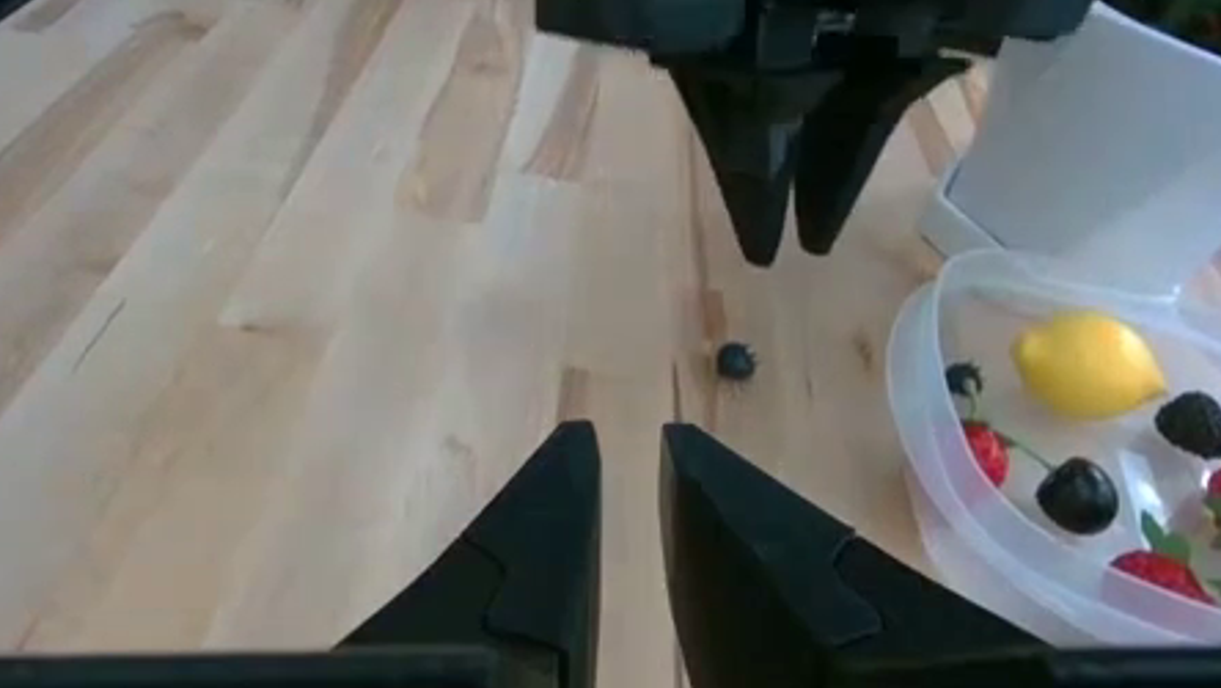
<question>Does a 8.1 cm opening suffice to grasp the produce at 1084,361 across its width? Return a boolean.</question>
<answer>True</answer>
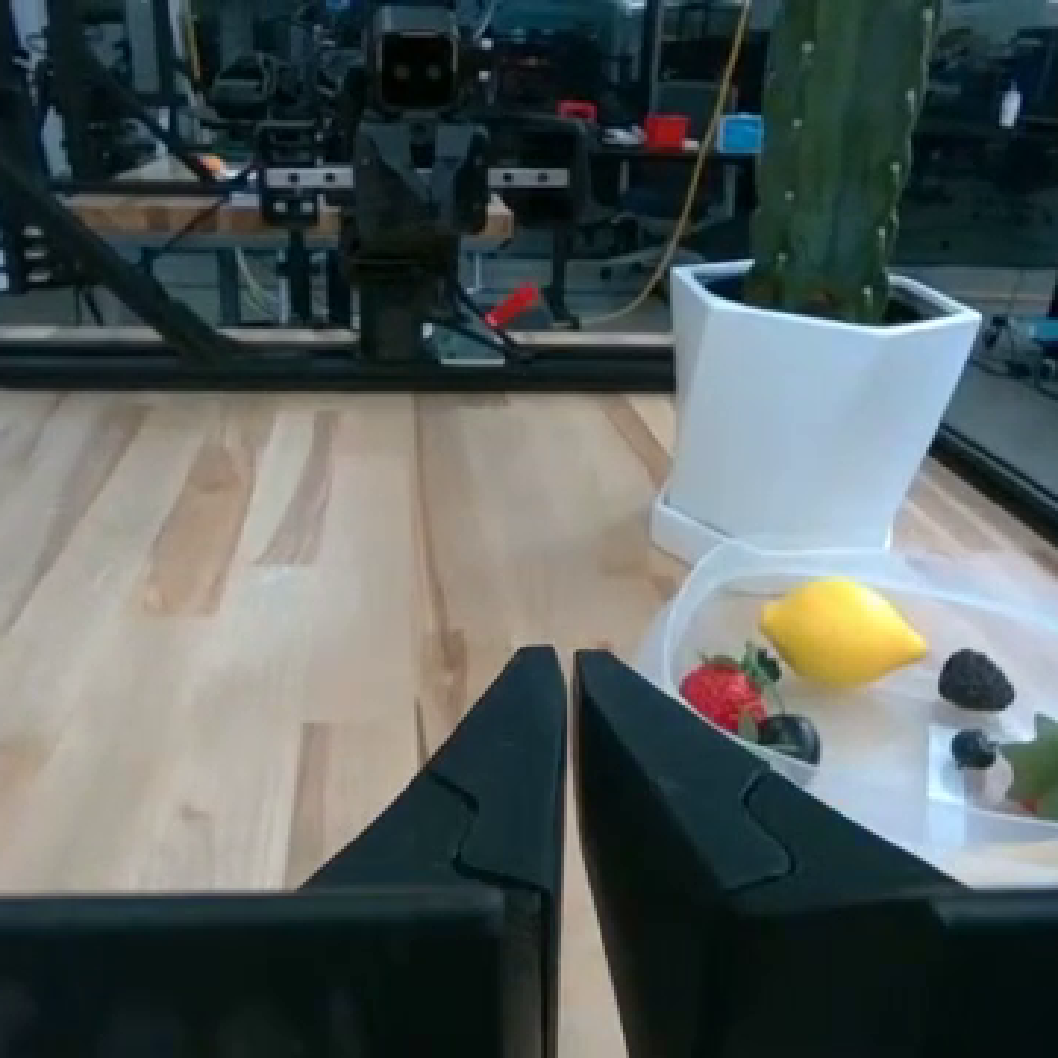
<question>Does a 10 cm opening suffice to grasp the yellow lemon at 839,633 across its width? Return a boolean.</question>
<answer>True</answer>
